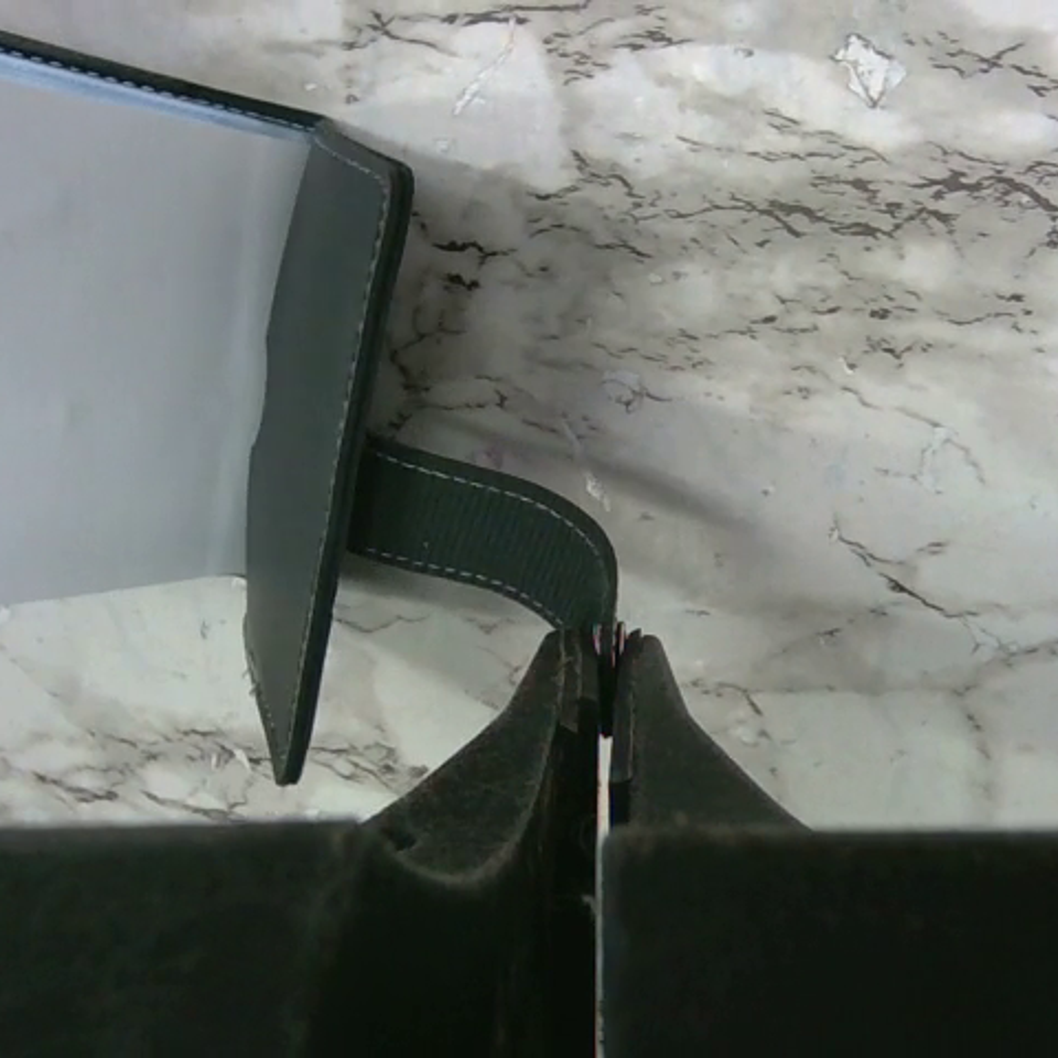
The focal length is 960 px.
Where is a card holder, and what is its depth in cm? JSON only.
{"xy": [117, 232], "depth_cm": 16.5}
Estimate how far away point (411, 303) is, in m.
0.193
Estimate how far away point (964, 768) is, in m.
0.182
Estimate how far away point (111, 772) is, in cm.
26.0
